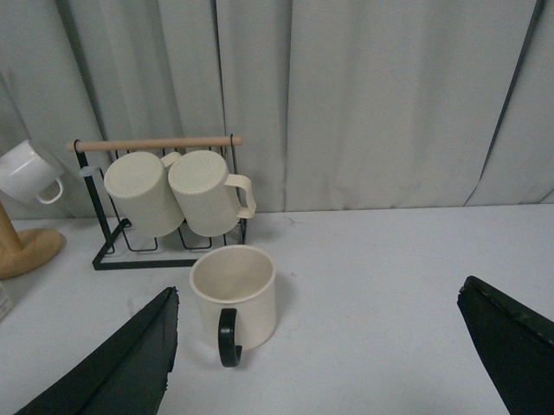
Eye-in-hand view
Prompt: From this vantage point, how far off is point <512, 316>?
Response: 3.1 in

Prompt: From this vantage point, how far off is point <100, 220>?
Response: 21.5 in

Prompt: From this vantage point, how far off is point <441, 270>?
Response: 19.8 in

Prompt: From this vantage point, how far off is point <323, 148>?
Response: 22.2 in

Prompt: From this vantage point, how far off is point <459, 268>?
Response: 19.9 in

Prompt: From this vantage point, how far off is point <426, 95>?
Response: 20.3 in

